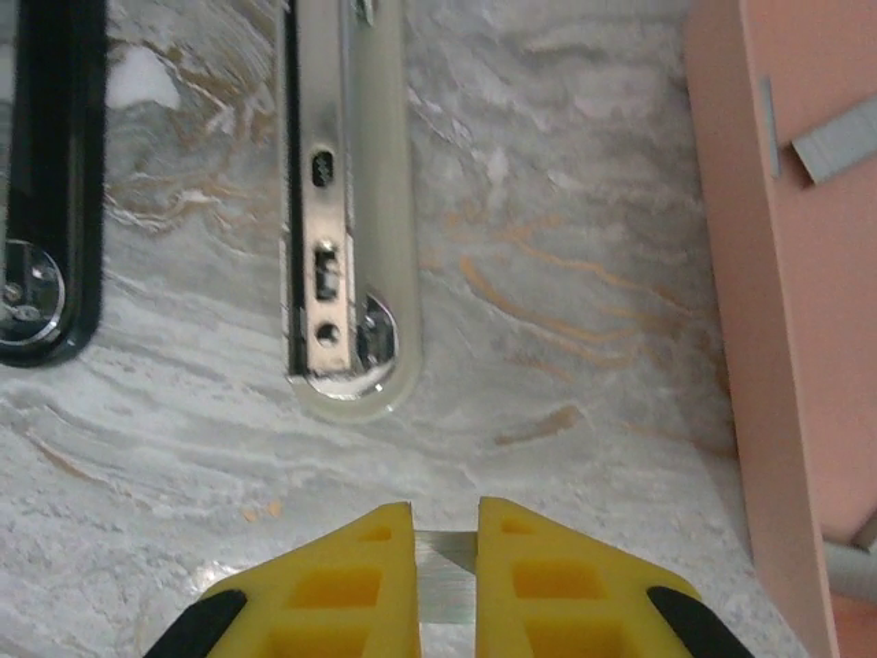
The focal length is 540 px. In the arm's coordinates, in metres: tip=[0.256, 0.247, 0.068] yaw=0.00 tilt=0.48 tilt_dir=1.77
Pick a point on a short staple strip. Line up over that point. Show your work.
Short staple strip: pixel (441, 583)
Going straight down, the gripper lands at: (466, 464)
Offset right in the image: about -0.002 m
Offset up in the image: about -0.012 m
Image right, in the arm's axes = (cos(yaw), sin(yaw)) = (cos(0.00), sin(0.00)) = (1.000, 0.000)
Image up, in the arm's axes = (-sin(yaw), cos(yaw)) = (0.000, 1.000)
Move = offset right * image right + offset up * image up = -0.002 * (1.000, 0.000) + (-0.012) * (0.000, 1.000) = (-0.002, -0.012) m
Goal = tip + move = (0.256, 0.247) + (-0.002, -0.012) = (0.254, 0.235) m
Distance to move = sqrt((-0.002)^2 + (-0.012)^2) = 0.012 m
Lined up before the move (within 0.02 m)? 0.012 < 0.02, so yes
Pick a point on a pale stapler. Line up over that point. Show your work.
Pale stapler: pixel (350, 206)
Going straight down, the gripper lands at: (466, 464)
Offset right in the image: about -0.022 m
Offset up in the image: about 0.063 m
Image right, in the arm's axes = (cos(yaw), sin(yaw)) = (cos(0.00), sin(0.00)) = (1.000, 0.000)
Image up, in the arm's axes = (-sin(yaw), cos(yaw)) = (0.000, 1.000)
Move = offset right * image right + offset up * image up = -0.022 * (1.000, 0.000) + 0.063 * (0.000, 1.000) = (-0.022, 0.063) m
Goal = tip + move = (0.256, 0.247) + (-0.022, 0.063) = (0.234, 0.310) m
Distance to move = sqrt((-0.022)^2 + 0.063^2) = 0.067 m
Lined up before the move (within 0.02 m)? 0.067 >= 0.02, so no
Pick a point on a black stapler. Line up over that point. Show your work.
Black stapler: pixel (48, 178)
Going straight down, the gripper lands at: (466, 464)
Offset right in the image: about -0.111 m
Offset up in the image: about 0.080 m
Image right, in the arm's axes = (cos(yaw), sin(yaw)) = (cos(0.00), sin(0.00)) = (1.000, 0.000)
Image up, in the arm's axes = (-sin(yaw), cos(yaw)) = (0.000, 1.000)
Move = offset right * image right + offset up * image up = -0.111 * (1.000, 0.000) + 0.080 * (0.000, 1.000) = (-0.111, 0.080) m
Goal = tip + move = (0.256, 0.247) + (-0.111, 0.080) = (0.145, 0.327) m
Distance to move = sqrt((-0.111)^2 + 0.080^2) = 0.137 m
Lined up before the move (within 0.02 m)? 0.137 >= 0.02, so no
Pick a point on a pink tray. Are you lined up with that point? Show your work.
Pink tray: pixel (783, 302)
Going straight down, the gripper lands at: (466, 464)
Offset right in the image: about 0.062 m
Offset up in the image: about 0.039 m
Image right, in the arm's axes = (cos(yaw), sin(yaw)) = (cos(0.00), sin(0.00)) = (1.000, 0.000)
Image up, in the arm's axes = (-sin(yaw), cos(yaw)) = (0.000, 1.000)
Move = offset right * image right + offset up * image up = 0.062 * (1.000, 0.000) + 0.039 * (0.000, 1.000) = (0.062, 0.039) m
Goal = tip + move = (0.256, 0.247) + (0.062, 0.039) = (0.318, 0.286) m
Distance to move = sqrt(0.062^2 + 0.039^2) = 0.073 m
Lined up (within 0.02 m)? 0.073 >= 0.02, so no
